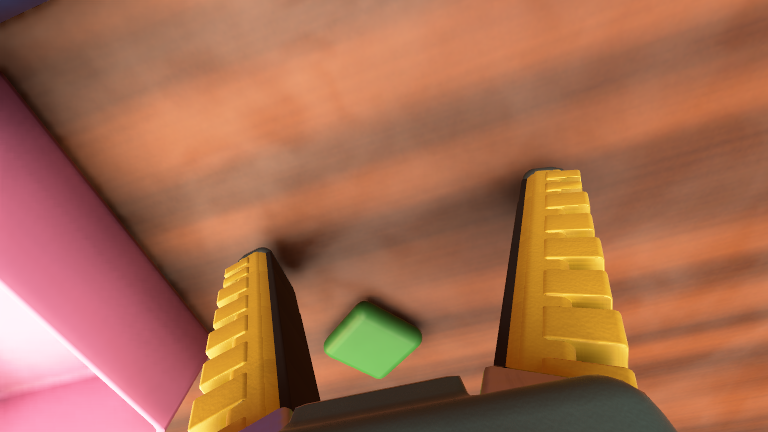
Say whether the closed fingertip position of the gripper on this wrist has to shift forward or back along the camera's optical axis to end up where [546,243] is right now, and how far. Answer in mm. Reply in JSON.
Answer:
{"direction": "back", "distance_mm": 57}

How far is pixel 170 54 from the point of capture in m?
0.116

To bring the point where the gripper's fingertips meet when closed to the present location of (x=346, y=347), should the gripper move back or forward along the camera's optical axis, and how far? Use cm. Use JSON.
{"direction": "forward", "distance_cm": 2.8}

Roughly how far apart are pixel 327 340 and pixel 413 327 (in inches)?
1.84

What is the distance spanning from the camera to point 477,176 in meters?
0.136

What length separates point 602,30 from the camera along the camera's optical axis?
0.111 meters

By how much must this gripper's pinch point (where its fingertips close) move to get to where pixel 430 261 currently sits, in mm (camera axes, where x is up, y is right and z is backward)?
(-12, 17, -17)

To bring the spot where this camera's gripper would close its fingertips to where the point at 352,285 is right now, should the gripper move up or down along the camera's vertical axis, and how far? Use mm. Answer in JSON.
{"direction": "down", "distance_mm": 26}

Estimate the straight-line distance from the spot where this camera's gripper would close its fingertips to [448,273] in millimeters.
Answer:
38

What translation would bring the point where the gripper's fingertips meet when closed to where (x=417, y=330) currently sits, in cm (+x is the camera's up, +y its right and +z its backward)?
(-5.1, 1.2, -3.0)

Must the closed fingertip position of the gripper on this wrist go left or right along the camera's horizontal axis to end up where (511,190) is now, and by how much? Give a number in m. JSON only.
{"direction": "right", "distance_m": 0.050}

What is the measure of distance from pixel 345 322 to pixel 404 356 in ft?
0.123

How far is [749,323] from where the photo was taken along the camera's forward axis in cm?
17.4

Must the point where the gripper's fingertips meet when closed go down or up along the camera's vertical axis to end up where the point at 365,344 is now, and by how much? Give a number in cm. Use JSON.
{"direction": "down", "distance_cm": 5.7}

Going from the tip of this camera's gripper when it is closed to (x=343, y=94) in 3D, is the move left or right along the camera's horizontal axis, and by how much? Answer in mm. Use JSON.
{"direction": "left", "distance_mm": 21}

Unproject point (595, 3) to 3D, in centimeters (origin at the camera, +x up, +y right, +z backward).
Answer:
(7.1, 7.1, -10.7)

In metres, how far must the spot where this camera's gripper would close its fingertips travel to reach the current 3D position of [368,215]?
0.017

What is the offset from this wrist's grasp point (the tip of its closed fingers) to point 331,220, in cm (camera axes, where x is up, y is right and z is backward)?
(0.8, -3.0, -0.7)

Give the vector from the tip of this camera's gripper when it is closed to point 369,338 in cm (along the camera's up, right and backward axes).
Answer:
(-5.3, -1.3, -2.5)

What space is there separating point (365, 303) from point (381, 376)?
1.93 inches
